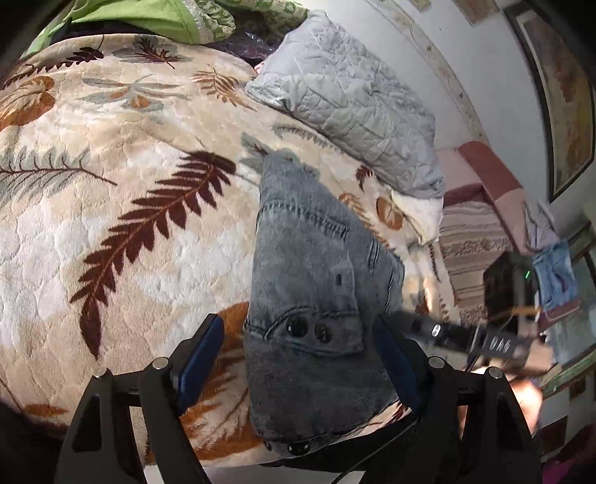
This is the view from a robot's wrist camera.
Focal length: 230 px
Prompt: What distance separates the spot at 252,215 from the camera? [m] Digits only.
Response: 0.224

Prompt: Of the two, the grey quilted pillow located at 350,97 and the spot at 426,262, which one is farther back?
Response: spot at 426,262

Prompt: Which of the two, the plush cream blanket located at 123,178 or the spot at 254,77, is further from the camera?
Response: spot at 254,77

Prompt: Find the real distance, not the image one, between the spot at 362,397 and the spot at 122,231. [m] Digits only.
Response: 0.205

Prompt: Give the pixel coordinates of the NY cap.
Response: NY cap not visible.

